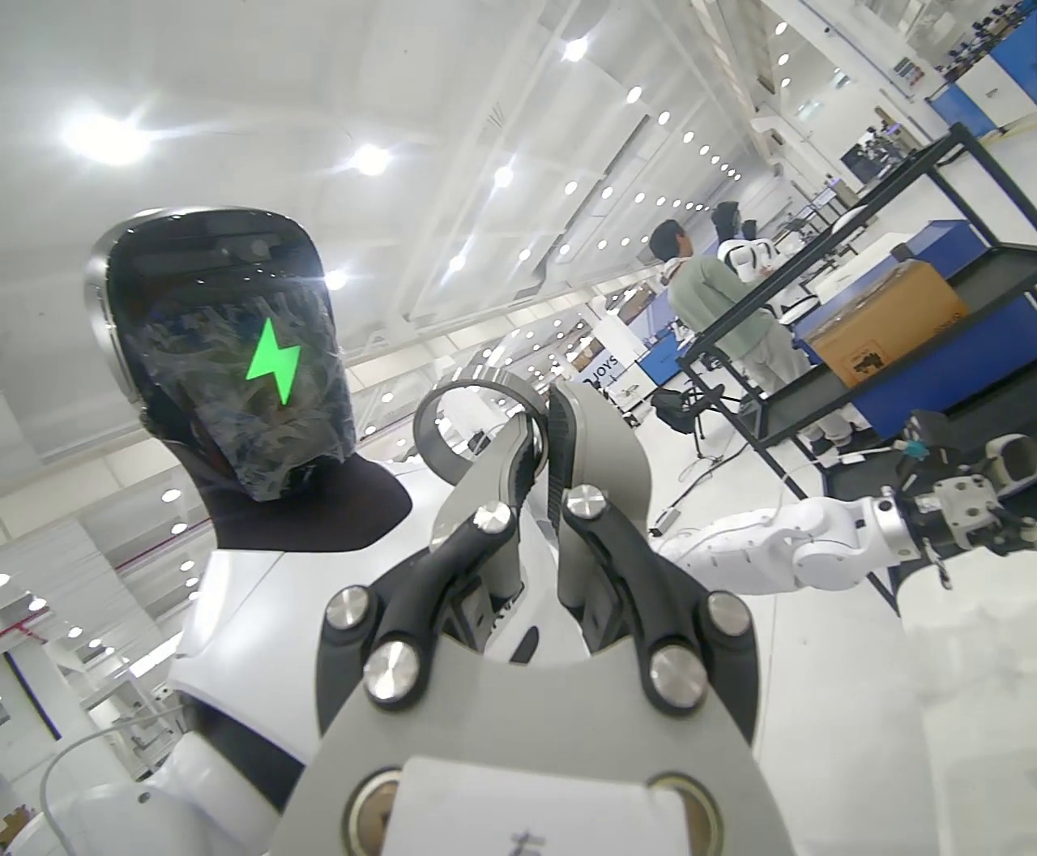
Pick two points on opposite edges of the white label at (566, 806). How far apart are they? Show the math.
Real span ≈ 3.5 cm
Opposite edges: (393, 806), (681, 806)
Span in pixels = 681 - 393 = 288 px
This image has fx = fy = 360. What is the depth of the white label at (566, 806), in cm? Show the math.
Distance = focal length × real span / span in pixels = 360 × 3.5 / 288 = 4.4 cm
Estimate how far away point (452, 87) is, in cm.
284.3
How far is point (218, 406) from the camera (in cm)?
27.0
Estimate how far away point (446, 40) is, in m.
2.59
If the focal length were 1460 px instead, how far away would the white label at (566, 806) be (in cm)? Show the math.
Distance = focal length × real span / span in pixels = 1460 × 3.5 / 288 = 17.7 cm
